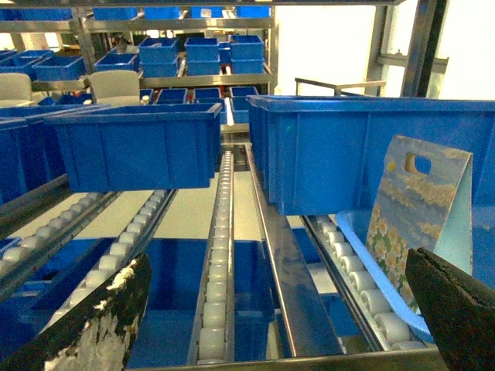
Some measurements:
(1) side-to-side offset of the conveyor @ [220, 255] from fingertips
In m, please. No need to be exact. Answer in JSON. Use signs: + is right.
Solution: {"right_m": -0.05}
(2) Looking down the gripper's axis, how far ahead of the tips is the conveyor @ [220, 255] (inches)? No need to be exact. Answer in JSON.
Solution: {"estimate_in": 9}
